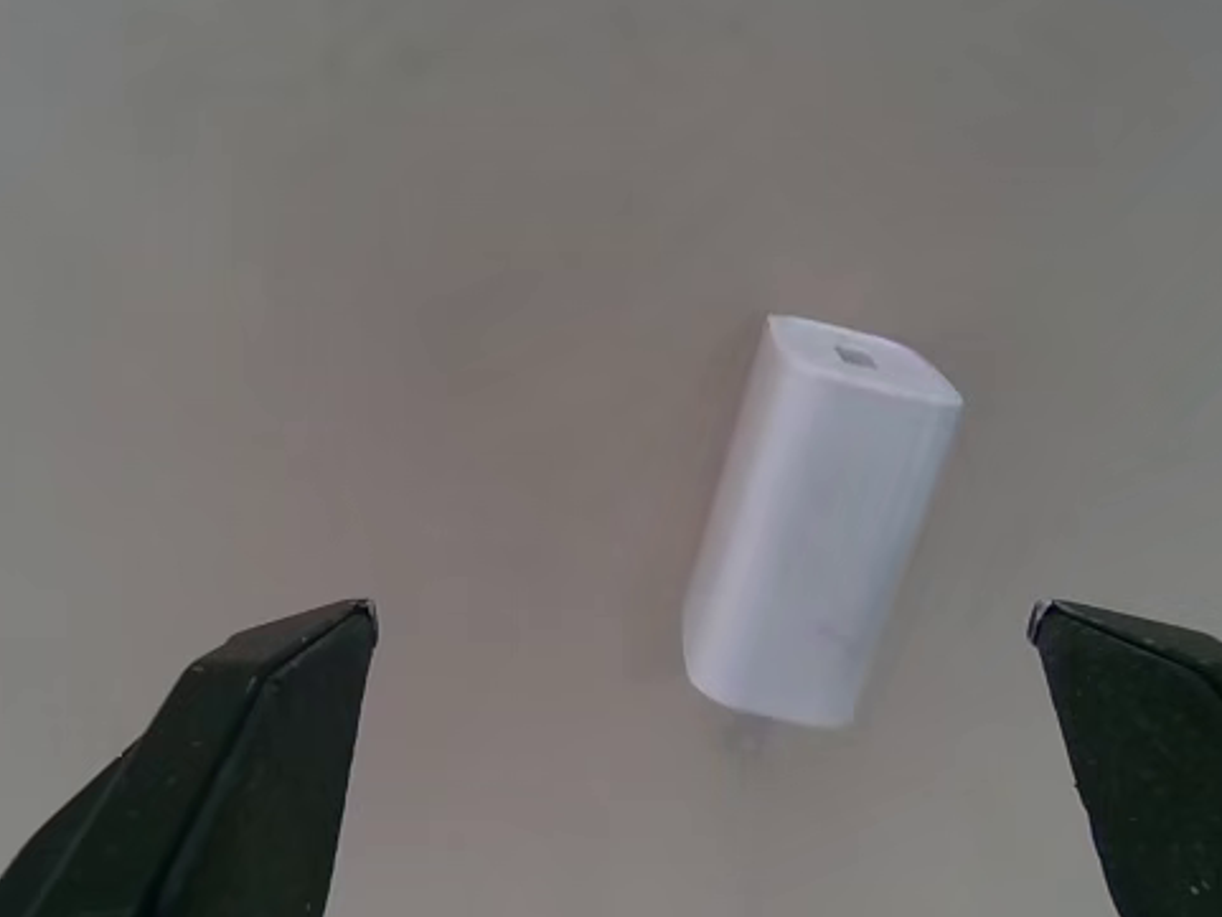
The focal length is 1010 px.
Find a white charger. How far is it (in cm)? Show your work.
Position in the image: (821, 522)
Edges: (715, 495), (910, 555)
Apparent size = sqrt((910 - 715)^2 + (555 - 495)^2) = 204 px
Real size ≈ 3.0 cm
Distance from the camera = focal length * real size / apparent size = 1010 * 3.0 / 204 = 14.9 cm
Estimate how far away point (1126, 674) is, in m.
0.087
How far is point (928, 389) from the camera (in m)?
0.130
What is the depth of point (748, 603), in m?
0.143
